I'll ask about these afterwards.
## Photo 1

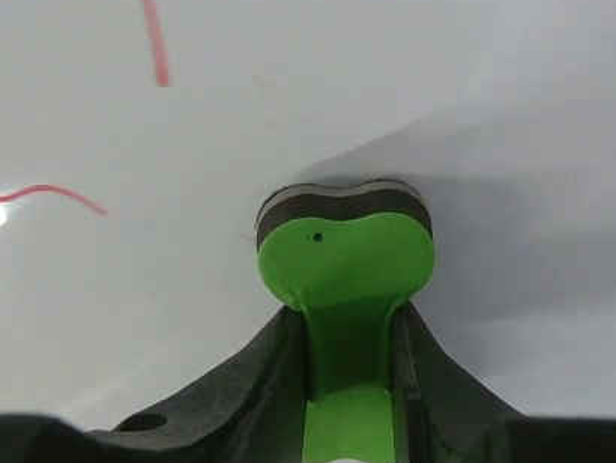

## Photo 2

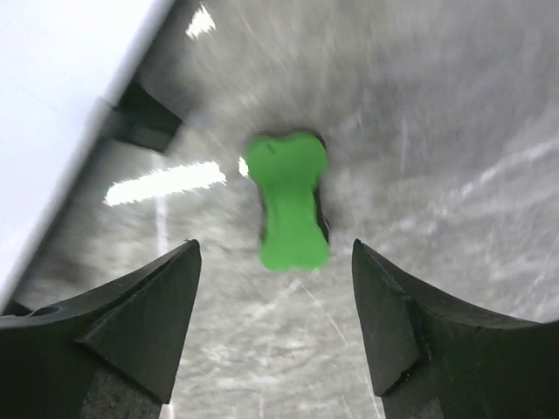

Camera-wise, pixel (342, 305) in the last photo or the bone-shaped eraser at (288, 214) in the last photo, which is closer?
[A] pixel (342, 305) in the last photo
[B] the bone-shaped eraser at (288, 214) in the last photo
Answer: [B]
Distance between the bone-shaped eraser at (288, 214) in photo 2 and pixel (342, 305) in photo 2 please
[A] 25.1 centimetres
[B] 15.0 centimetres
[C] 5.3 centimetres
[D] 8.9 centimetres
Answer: [D]
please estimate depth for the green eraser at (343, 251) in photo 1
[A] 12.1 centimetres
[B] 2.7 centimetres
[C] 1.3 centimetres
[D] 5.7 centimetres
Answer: [A]
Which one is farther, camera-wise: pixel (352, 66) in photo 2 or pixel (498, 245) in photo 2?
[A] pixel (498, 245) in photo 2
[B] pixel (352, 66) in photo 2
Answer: [A]
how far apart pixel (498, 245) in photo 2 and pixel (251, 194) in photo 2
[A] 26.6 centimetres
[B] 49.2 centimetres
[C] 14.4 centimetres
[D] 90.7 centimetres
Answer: [C]
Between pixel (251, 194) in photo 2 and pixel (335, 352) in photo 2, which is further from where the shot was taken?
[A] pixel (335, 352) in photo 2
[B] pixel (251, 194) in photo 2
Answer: [A]
